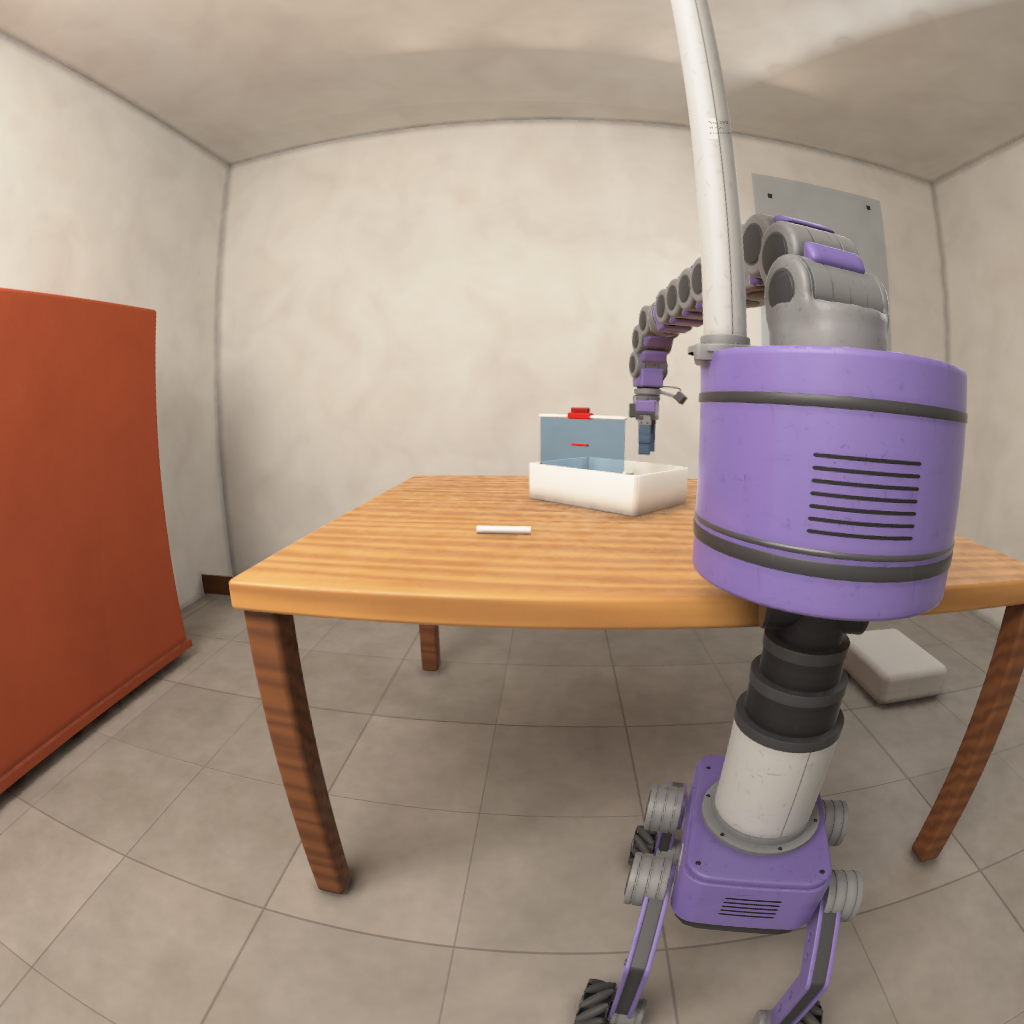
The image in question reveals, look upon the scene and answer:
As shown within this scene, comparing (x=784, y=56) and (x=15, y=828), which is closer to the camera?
(x=15, y=828)

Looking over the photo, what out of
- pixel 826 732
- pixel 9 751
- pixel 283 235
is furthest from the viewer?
pixel 283 235

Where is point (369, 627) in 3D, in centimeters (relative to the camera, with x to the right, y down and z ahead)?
(-66.1, 53.6, 233.0)

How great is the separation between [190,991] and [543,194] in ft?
10.541

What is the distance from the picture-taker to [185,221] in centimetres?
214.3

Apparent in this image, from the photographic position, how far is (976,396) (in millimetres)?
2090

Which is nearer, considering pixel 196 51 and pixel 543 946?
pixel 543 946

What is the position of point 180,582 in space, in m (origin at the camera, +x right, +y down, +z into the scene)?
(-1.774, 0.377, 2.400)

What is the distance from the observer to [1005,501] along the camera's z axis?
1895 mm

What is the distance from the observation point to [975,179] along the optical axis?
1.683 meters

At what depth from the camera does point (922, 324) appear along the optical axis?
2.295m

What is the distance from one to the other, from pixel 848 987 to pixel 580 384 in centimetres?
254.7

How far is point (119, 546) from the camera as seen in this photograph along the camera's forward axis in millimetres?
1516

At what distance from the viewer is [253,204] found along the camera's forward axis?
2.451 m

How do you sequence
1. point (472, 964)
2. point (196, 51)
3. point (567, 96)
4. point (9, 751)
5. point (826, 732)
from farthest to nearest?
point (567, 96) → point (196, 51) → point (9, 751) → point (472, 964) → point (826, 732)

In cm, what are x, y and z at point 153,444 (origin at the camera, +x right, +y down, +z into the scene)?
(-139.5, -26.3, 169.8)

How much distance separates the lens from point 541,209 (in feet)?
7.799

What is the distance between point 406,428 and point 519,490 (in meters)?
1.332

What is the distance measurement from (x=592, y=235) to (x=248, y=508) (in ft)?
8.013

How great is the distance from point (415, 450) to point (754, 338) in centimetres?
187.7

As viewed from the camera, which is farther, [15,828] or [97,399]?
[97,399]

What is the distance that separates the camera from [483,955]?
761 millimetres

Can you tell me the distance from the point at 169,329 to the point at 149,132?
107.8 cm
